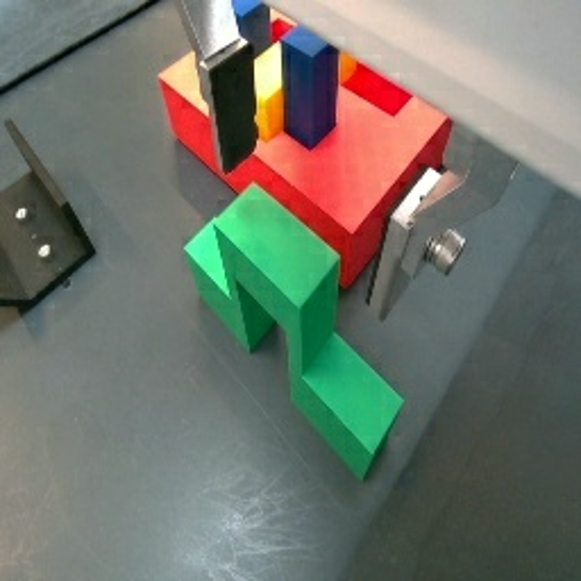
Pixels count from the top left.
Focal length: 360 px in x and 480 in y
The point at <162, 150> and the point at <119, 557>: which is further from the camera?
point at <162, 150>
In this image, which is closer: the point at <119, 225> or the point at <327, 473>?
point at <327, 473>
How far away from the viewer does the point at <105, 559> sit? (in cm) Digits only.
20.9
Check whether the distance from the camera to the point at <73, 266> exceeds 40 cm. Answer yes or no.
No
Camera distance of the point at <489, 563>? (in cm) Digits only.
14.9
